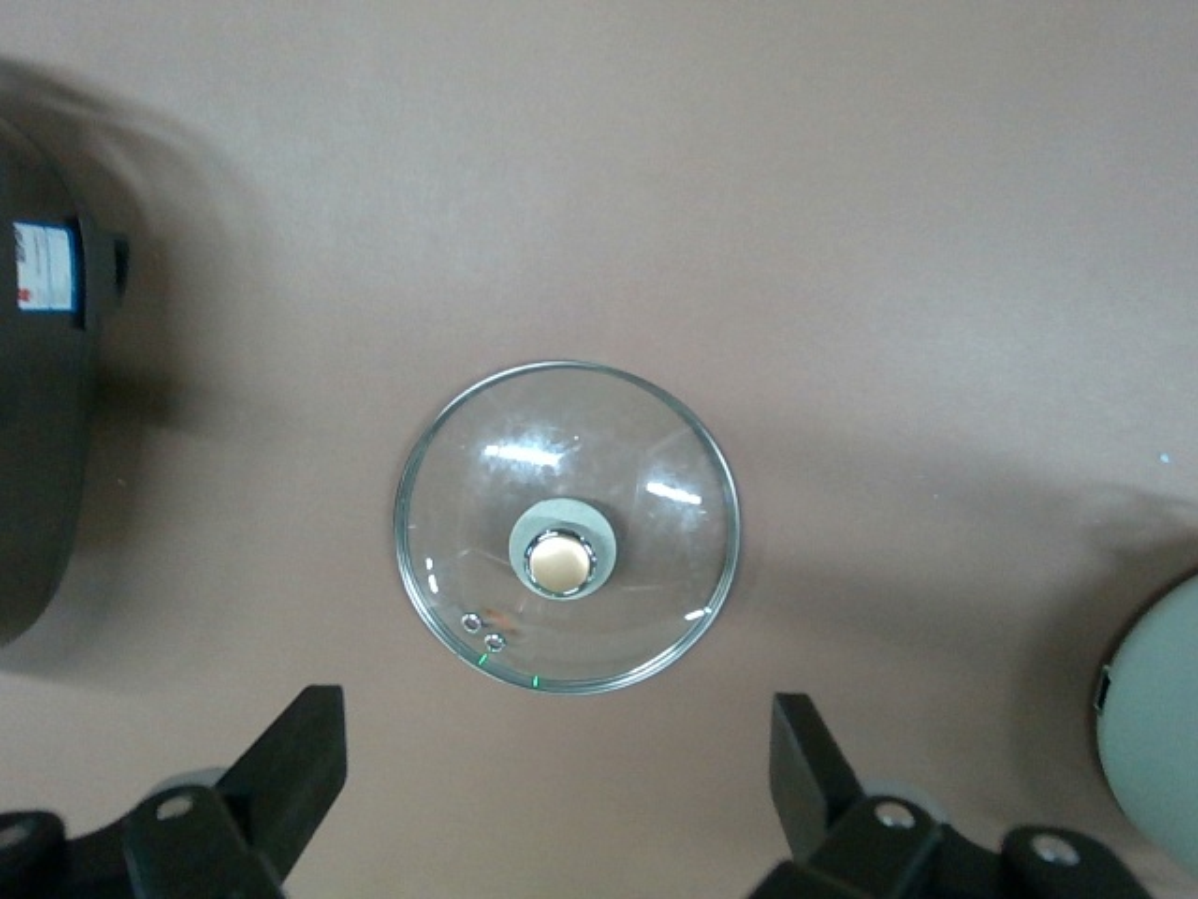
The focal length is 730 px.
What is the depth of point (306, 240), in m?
0.475
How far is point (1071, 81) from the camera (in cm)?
45.6
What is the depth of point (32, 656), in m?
0.531
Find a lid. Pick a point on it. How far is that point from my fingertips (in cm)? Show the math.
Where the fingertips would meet: at (559, 732), depth ≈ 16.4 cm
Lid: at (568, 515), depth ≈ 47.7 cm
Forward = object depth - fingertip depth = 47.7 - 16.4 = 31.3 cm
Right of the fingertips ≈ -1.4 cm
Down from the fingertips ≈ -2.4 cm
Total distance = √(forward² + right² + down²) = √(31.3² + (-1.4)² + (-2.4)²) = 31.4 cm
